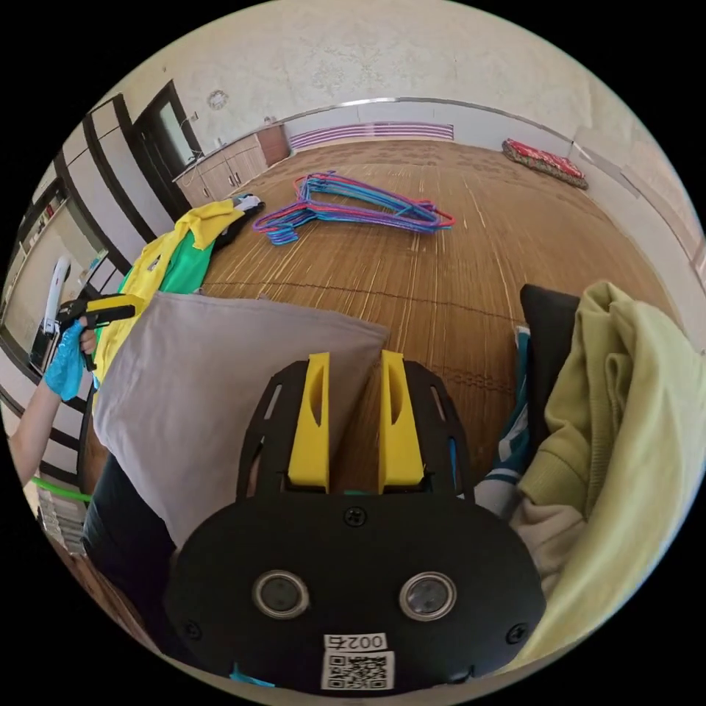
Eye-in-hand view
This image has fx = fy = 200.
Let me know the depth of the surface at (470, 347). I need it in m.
0.245 m
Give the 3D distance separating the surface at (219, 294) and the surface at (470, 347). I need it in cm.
47.7 cm
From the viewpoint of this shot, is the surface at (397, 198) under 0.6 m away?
Yes
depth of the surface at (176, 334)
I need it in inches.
12.2 in
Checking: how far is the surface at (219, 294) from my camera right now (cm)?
37.7 cm
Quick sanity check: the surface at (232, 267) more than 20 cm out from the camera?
Yes
